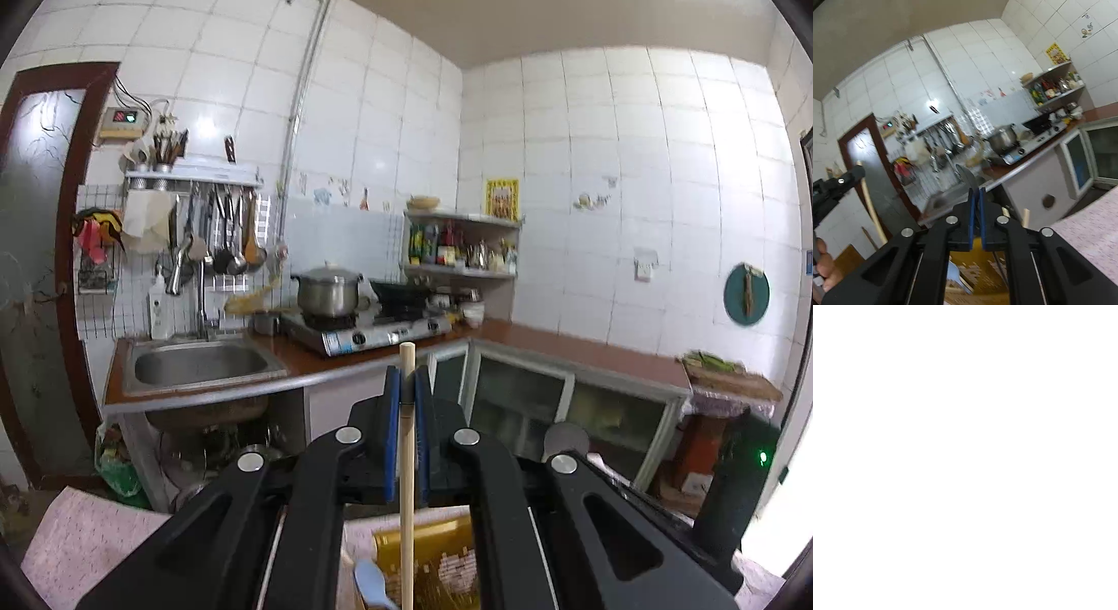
> Is point 936,91 located more distant from the camera compared to the gold box near 975,265? (Y/N)
Y
> How much distance separates the camera from point 976,151 (cm)? Roughly is fine. Tell me briefly.
It's about 148 cm away.
> I need to know which of point 959,223 and point 1058,132 is farther from the camera. Tell me briefly.
Point 1058,132 lies farther out.
> How far away from the viewer does point 1079,165 sit (cm)? Roughly is fine. Tell me briefly.
I'd estimate 101 cm.
> Tell me how far into the scene point 979,107 sits, measured from the camera. Measure in cm. Roughly is fine. Tell me briefly.
About 153 cm.
